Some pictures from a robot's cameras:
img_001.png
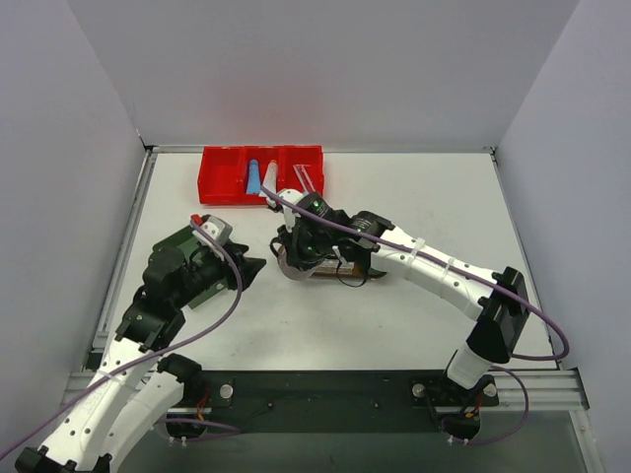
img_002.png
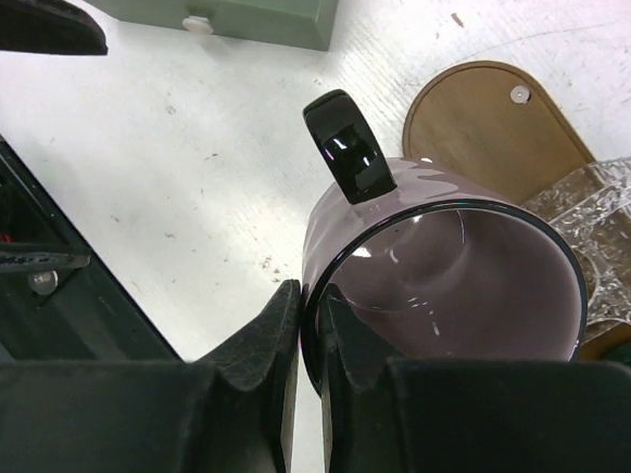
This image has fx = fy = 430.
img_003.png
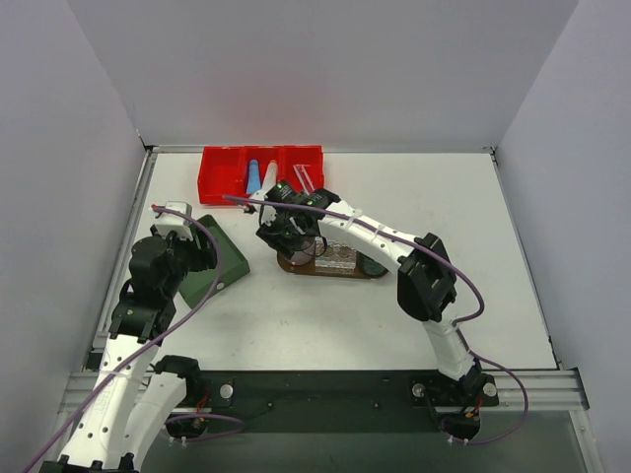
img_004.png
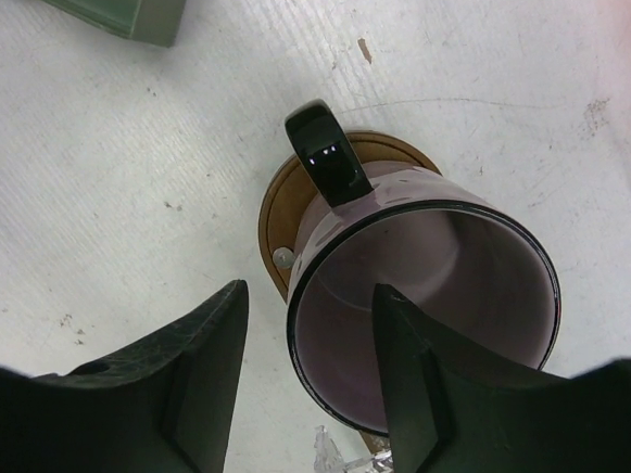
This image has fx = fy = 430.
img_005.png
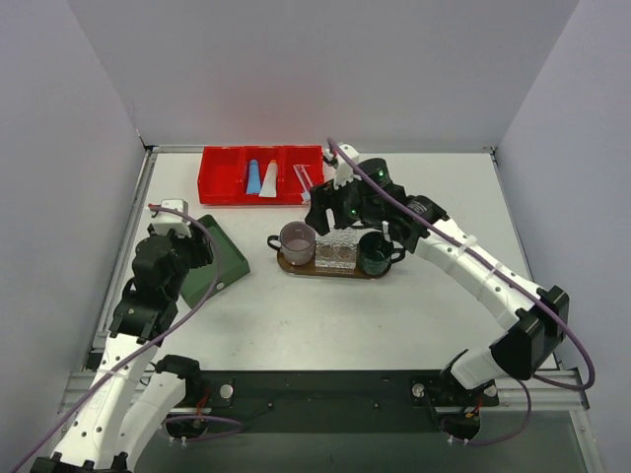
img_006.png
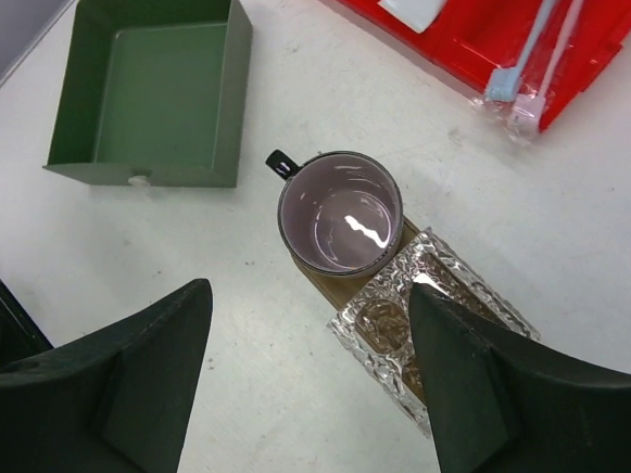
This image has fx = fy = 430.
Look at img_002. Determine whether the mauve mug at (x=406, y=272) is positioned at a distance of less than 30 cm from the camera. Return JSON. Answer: {"estimate": true}
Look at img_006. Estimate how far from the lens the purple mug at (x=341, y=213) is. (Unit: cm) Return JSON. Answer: {"estimate_cm": 39}
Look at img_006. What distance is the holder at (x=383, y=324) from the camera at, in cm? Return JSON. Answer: {"estimate_cm": 29}
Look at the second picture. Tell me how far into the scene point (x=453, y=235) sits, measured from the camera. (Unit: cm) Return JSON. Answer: {"estimate_cm": 19}
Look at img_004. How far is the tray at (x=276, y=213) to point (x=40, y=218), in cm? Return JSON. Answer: {"estimate_cm": 14}
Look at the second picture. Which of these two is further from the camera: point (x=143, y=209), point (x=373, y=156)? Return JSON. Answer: {"estimate": "point (x=143, y=209)"}
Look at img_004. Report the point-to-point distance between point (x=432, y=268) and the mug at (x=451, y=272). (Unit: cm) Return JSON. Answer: {"estimate_cm": 1}
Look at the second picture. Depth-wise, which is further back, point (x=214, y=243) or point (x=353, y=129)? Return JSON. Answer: {"estimate": "point (x=214, y=243)"}
